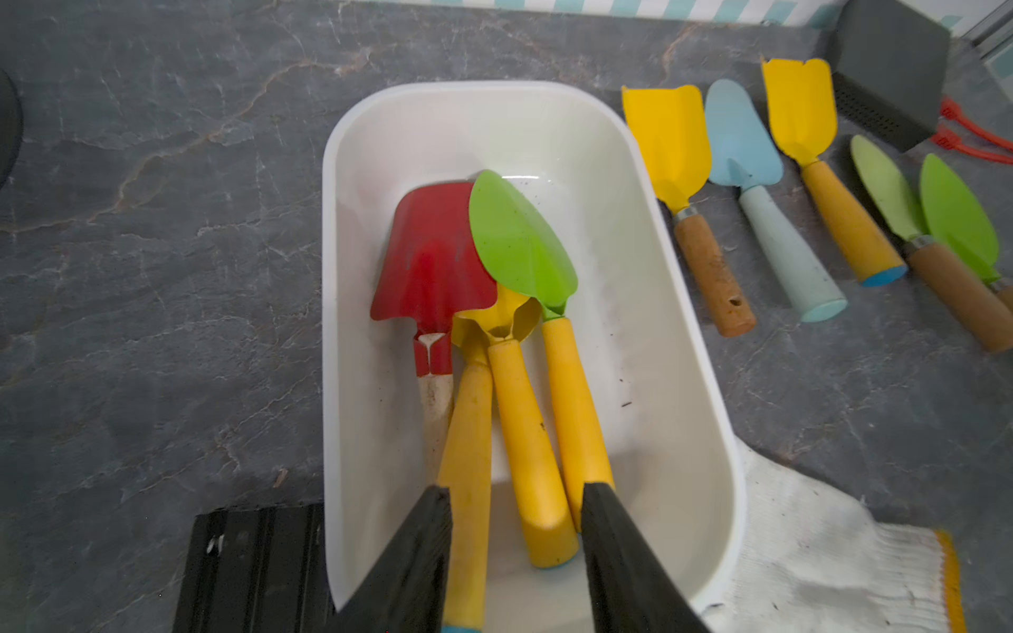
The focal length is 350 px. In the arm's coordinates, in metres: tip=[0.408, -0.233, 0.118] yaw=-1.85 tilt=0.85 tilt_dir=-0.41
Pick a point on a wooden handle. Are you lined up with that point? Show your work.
Wooden handle: at (729, 310)
Where the gripper would land if lowered straight down: (490, 487)
Error right in the image ≈ 0.148 m
Error up in the image ≈ 0.089 m
Image right, in the arm's axes = (cos(yaw), sin(yaw)) = (cos(-1.85), sin(-1.85)) = (-0.276, -0.961)
Image up, in the arm's axes = (-sin(yaw), cos(yaw)) = (0.961, -0.276)
Move = error right · image right + error up · image up = 0.148 · (-0.276, -0.961) + 0.089 · (0.961, -0.276) = (0.045, -0.167) m
New position = tip + move = (0.408, -0.233) + (0.045, -0.167) = (0.453, -0.400) m
Distance to move = √(0.045² + (-0.167)²) = 0.173 m
Lined up (within 0.02 m)? 0.173 ≥ 0.02, so no
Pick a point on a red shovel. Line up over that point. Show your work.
Red shovel: at (438, 282)
Where the gripper would land if lowered straight down: (490, 487)
Error right in the image ≈ -0.029 m
Error up in the image ≈ 0.093 m
Image right, in the arm's axes = (cos(yaw), sin(yaw)) = (cos(-1.85), sin(-1.85)) = (-0.276, -0.961)
Image up, in the arm's axes = (-sin(yaw), cos(yaw)) = (0.961, -0.276)
Move = error right · image right + error up · image up = -0.029 · (-0.276, -0.961) + 0.093 · (0.961, -0.276) = (0.097, 0.002) m
New position = tip + move = (0.408, -0.233) + (0.097, 0.002) = (0.505, -0.231) m
Distance to move = √(0.097² + 0.002²) = 0.097 m
Lined up already (within 0.02 m)? 0.097 ≥ 0.02, so no
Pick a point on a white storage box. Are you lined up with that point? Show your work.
White storage box: at (427, 133)
Where the gripper would land if lowered straight down: (490, 487)
Error right in the image ≈ -0.040 m
Error up in the image ≈ 0.173 m
Image right, in the arm's axes = (cos(yaw), sin(yaw)) = (cos(-1.85), sin(-1.85)) = (-0.276, -0.961)
Image up, in the arm's axes = (-sin(yaw), cos(yaw)) = (0.961, -0.276)
Move = error right · image right + error up · image up = -0.040 · (-0.276, -0.961) + 0.173 · (0.961, -0.276) = (0.177, -0.009) m
New position = tip + move = (0.408, -0.233) + (0.177, -0.009) = (0.585, -0.242) m
Distance to move = √(0.177² + (-0.009)²) = 0.177 m
Lined up (within 0.02 m)? 0.177 ≥ 0.02, so no
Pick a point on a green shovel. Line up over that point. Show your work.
Green shovel: at (522, 253)
Where the gripper would land if lowered straight down: (490, 487)
Error right in the image ≈ 0.016 m
Error up in the image ≈ 0.111 m
Image right, in the arm's axes = (cos(yaw), sin(yaw)) = (cos(-1.85), sin(-1.85)) = (-0.276, -0.961)
Image up, in the arm's axes = (-sin(yaw), cos(yaw)) = (0.961, -0.276)
Move = error right · image right + error up · image up = 0.016 · (-0.276, -0.961) + 0.111 · (0.961, -0.276) = (0.102, -0.046) m
New position = tip + move = (0.408, -0.233) + (0.102, -0.046) = (0.510, -0.279) m
Distance to move = √(0.102² + (-0.046)²) = 0.112 m
Lined up already (within 0.02 m)? 0.112 ≥ 0.02, so no
